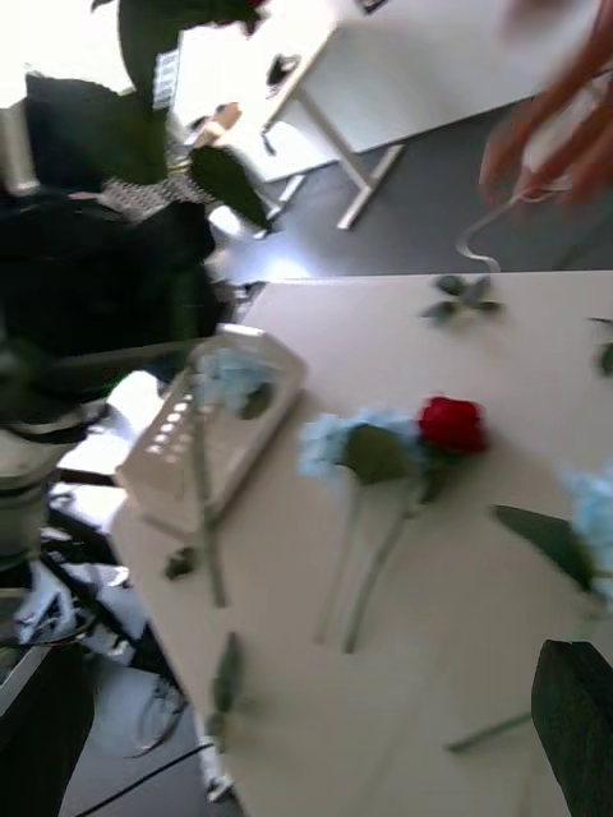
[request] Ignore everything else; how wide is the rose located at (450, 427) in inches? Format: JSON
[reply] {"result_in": 2.7}
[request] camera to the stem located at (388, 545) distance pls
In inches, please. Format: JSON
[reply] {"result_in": 23.1}
